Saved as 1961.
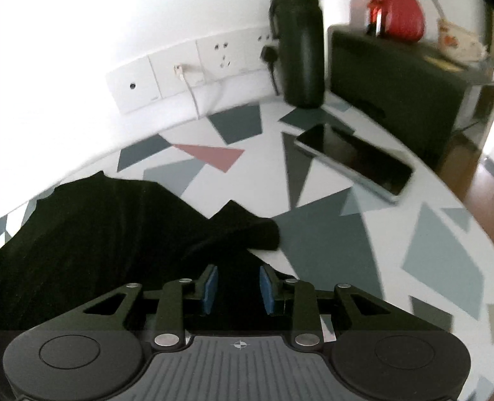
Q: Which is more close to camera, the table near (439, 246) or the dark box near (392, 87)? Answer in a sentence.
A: The table is nearer the lens.
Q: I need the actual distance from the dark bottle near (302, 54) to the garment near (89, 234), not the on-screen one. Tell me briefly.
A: Estimated: 43.1 centimeters.
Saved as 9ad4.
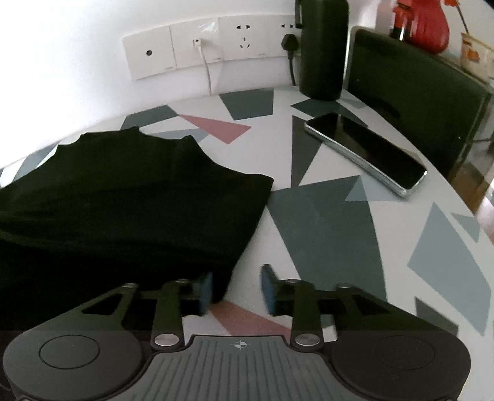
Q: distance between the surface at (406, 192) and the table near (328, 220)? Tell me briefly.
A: Straight line: 10.3 centimeters.
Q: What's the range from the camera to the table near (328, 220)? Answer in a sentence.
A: It's roughly 21.2 centimeters from the lens.
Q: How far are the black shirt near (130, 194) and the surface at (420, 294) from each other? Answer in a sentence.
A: They're about 28.5 centimeters apart.
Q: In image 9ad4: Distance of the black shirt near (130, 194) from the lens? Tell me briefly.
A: 21.5 centimeters or so.
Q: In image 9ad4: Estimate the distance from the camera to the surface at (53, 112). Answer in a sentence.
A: That's 33.5 centimeters.
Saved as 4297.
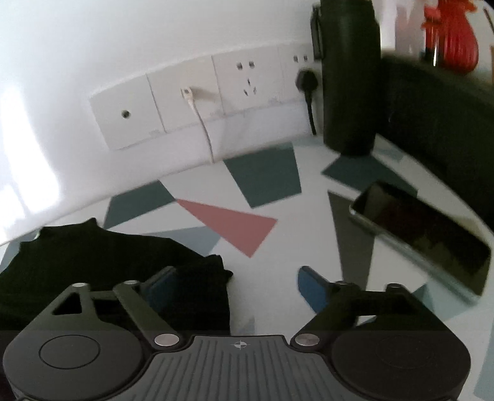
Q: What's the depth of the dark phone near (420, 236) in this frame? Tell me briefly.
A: Roughly 18.1 centimeters from the viewpoint.
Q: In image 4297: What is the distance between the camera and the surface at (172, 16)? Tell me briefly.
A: Roughly 22.1 centimeters.
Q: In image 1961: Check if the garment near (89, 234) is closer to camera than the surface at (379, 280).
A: No.
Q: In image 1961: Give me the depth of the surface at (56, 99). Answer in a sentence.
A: The surface at (56, 99) sits about 29.9 centimeters away.
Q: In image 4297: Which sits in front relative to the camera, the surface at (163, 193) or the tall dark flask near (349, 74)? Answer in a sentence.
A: The tall dark flask near (349, 74) is in front.
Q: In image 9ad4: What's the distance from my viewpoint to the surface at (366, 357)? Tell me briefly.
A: Close to 4.4 centimeters.
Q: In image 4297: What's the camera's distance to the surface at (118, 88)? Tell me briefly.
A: Looks like 25.1 centimeters.
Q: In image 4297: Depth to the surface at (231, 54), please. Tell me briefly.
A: Around 27.4 centimeters.
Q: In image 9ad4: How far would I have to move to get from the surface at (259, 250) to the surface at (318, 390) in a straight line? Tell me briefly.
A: Roughly 15.5 centimeters in a straight line.
